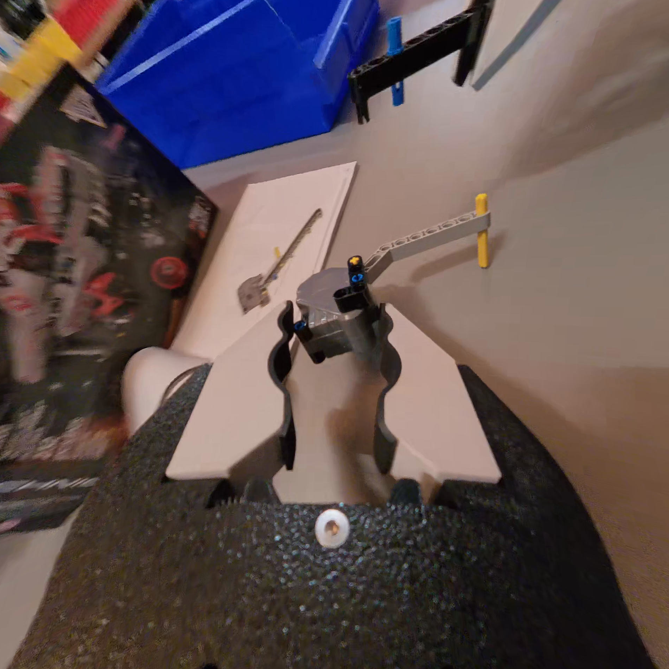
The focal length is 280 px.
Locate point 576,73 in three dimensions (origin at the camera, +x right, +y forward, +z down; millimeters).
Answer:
(154, 180, -167)

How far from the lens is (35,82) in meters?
1.156

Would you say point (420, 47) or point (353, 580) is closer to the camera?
point (353, 580)

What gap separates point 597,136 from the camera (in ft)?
0.523

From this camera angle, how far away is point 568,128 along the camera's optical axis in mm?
169

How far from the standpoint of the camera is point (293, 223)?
0.243 metres

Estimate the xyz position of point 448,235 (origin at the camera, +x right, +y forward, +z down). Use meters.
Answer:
(0.059, 0.147, -0.052)

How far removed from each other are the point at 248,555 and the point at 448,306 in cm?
14.7

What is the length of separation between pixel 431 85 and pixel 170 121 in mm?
276

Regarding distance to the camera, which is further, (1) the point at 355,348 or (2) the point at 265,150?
(2) the point at 265,150

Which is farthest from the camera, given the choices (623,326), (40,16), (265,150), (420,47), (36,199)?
(40,16)

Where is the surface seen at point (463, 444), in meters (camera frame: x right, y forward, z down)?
(0.031, 0.069, 0.027)

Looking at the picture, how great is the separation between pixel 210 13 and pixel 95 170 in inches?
13.72

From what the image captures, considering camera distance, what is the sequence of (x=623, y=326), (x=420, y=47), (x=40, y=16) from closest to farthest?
(x=420, y=47)
(x=623, y=326)
(x=40, y=16)

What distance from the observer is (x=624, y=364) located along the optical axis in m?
0.118

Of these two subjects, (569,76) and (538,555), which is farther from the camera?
(569,76)

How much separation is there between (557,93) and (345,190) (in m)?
0.147

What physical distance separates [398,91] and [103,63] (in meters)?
2.274

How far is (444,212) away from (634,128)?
0.328 ft

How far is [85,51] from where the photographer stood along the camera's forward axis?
1.226m

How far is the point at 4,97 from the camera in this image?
1.087m

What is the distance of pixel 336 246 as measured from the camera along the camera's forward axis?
0.215 meters

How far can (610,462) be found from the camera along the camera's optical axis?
0.356 feet
